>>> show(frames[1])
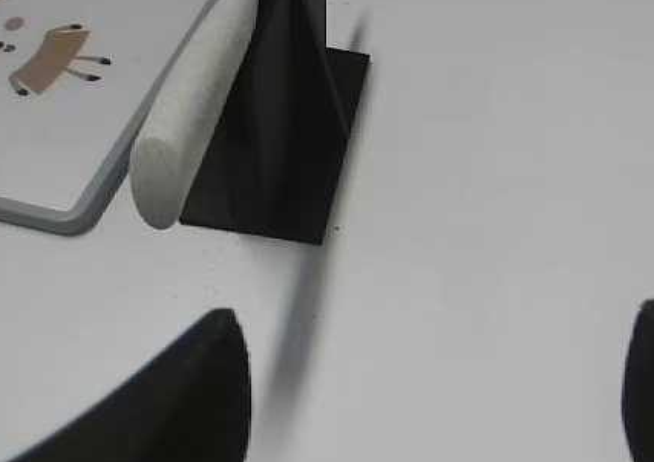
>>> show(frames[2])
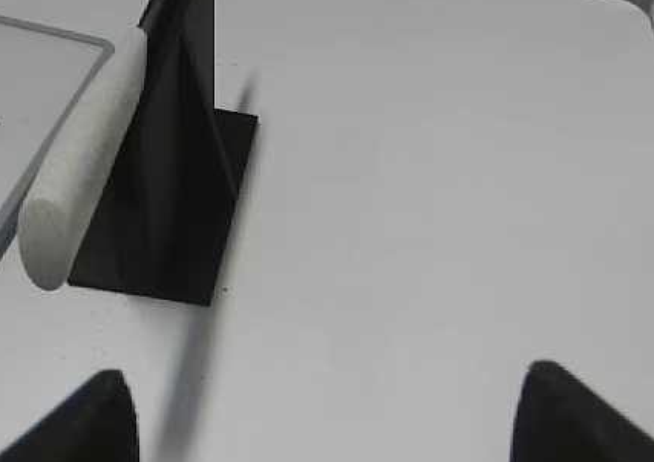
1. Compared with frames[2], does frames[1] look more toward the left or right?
left
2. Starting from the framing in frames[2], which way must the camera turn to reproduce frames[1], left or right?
left
